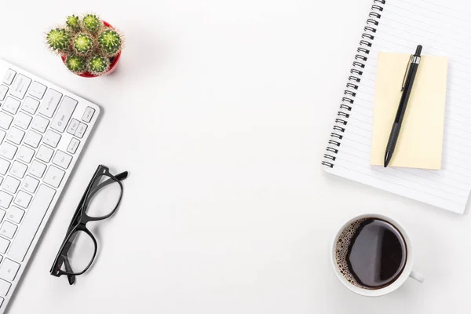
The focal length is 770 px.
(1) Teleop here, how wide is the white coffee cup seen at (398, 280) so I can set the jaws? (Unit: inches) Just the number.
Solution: 3.3
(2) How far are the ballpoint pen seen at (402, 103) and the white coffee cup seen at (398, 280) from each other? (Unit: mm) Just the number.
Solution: 191
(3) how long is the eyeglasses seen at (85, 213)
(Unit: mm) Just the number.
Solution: 131
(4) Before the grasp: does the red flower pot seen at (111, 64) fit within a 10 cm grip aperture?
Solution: yes
